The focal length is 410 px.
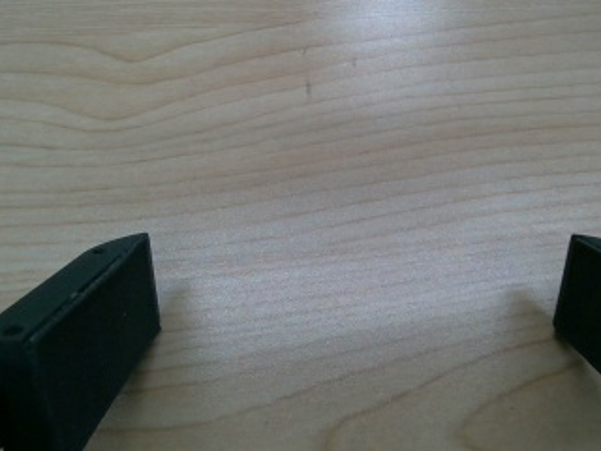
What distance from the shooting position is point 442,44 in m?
0.134

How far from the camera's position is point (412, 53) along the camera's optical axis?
5.20 inches

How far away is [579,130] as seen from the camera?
4.61 inches

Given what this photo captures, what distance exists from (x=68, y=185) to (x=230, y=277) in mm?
54

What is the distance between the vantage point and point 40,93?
129mm

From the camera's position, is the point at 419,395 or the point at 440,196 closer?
the point at 419,395

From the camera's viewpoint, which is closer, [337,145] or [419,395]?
[419,395]

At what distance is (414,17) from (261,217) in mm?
92

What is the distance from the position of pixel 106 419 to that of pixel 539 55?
16.1 cm

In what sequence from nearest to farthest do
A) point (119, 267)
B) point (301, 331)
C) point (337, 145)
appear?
point (119, 267)
point (301, 331)
point (337, 145)

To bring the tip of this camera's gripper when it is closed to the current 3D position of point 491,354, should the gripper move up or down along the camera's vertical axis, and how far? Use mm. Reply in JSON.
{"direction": "down", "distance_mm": 23}

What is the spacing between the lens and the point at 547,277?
0.098 m

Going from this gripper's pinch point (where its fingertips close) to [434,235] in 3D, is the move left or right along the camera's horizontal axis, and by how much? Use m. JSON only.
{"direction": "right", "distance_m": 0.019}

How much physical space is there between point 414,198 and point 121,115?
9.0 cm

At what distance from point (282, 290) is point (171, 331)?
0.027 m

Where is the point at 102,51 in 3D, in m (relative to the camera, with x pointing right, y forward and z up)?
(-0.065, 0.136, 0.057)

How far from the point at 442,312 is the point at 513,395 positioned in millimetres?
23

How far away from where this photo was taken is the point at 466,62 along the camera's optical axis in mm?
130

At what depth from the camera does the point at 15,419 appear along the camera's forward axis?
58mm

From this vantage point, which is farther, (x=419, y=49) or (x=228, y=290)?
(x=419, y=49)

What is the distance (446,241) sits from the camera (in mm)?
103

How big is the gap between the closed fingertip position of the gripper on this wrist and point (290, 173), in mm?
28

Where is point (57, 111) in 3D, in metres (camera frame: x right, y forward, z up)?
(-0.073, 0.125, 0.034)

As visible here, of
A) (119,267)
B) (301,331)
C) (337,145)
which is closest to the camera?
(119,267)

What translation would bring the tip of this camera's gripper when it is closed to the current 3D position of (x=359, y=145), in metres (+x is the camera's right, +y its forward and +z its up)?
(0.002, 0.005, 0.029)

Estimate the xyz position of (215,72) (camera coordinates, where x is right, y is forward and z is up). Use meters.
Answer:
(-0.027, 0.131, 0.049)

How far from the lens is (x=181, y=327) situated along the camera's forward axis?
96 millimetres
